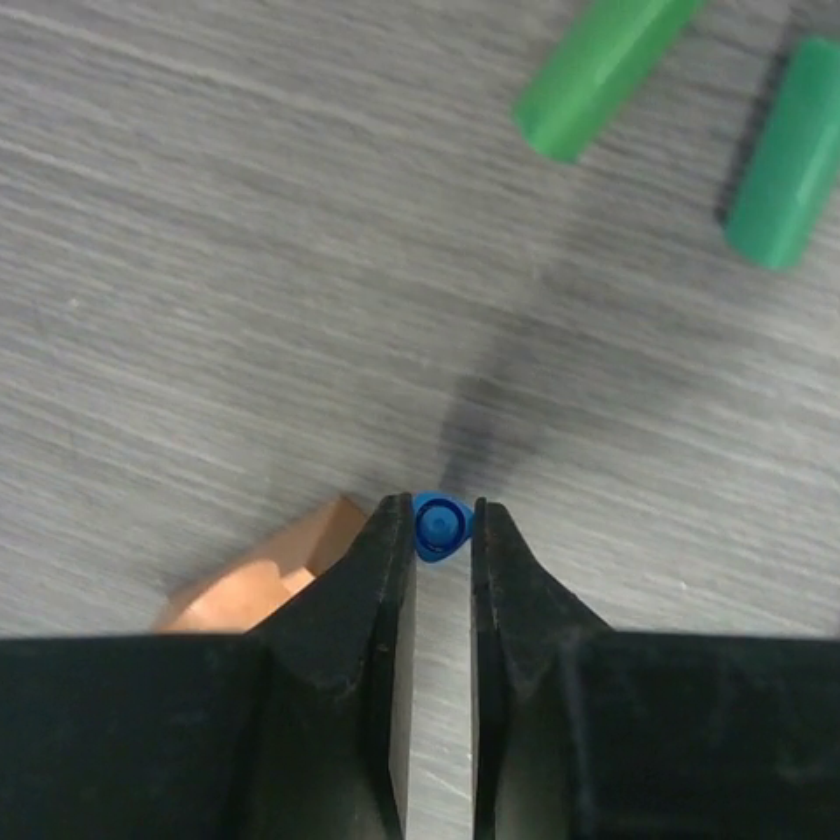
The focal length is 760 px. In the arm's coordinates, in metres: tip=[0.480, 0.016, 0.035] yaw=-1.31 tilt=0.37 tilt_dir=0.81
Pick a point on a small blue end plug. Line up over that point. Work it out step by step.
Small blue end plug: at (443, 515)
Where the gripper would land: (454, 468)
Error right in the picture ≈ 0.001 m
Error up in the picture ≈ 0.002 m
Picture right, in the arm's axes = (cos(yaw), sin(yaw)) = (cos(-1.31), sin(-1.31)) = (0.258, -0.966)
Picture up, in the arm's axes = (-sin(yaw), cos(yaw)) = (0.966, 0.258)
Move = error right × picture right + error up × picture up = 0.001 × (0.258, -0.966) + 0.002 × (0.966, 0.258) = (0.002, 0.000) m
Goal = tip + move = (0.480, 0.016) + (0.002, 0.000) = (0.482, 0.016) m
Distance to move = √(0.002² + 0.000²) = 0.002 m
Lined up before moving (within 0.02 m)? 0.002 < 0.02, so yes
